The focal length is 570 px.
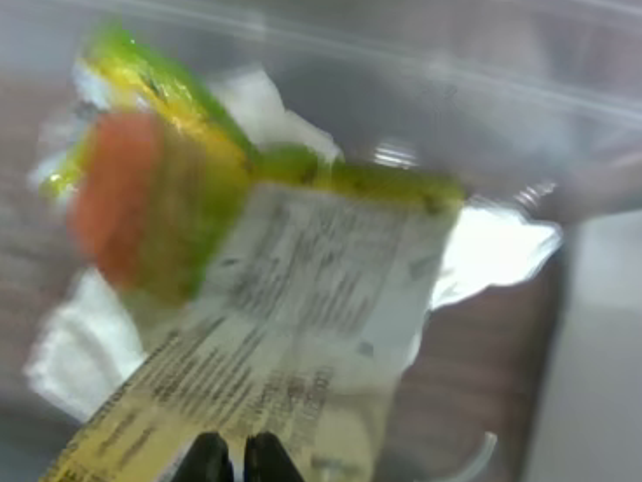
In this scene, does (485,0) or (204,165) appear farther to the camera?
(485,0)

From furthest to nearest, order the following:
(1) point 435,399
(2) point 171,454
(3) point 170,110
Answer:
(1) point 435,399
(3) point 170,110
(2) point 171,454

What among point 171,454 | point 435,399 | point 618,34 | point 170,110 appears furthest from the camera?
point 618,34

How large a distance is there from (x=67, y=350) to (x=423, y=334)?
0.118m

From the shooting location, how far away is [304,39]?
8.22 inches

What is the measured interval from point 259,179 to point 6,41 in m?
0.105

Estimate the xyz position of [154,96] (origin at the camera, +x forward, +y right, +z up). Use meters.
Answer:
(0.174, -0.053, 0.045)

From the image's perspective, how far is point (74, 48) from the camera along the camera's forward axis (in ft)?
0.641

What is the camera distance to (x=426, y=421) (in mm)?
198

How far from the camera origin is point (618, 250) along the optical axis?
0.209 metres

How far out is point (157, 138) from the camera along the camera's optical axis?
17.0 cm

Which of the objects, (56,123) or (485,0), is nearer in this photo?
(56,123)

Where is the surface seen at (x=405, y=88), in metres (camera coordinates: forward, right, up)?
(0.212, 0.029, 0.055)

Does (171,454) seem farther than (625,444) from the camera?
No

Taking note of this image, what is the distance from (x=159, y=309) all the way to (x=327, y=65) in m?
0.110

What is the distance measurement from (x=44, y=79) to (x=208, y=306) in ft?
0.350

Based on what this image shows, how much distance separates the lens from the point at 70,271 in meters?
0.186

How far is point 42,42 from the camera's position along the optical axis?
0.634ft

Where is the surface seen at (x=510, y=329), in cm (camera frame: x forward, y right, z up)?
(20.6, 6.4, -3.1)

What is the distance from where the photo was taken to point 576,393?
203 millimetres

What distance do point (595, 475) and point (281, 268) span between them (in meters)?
0.129

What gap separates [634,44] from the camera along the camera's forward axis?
225mm
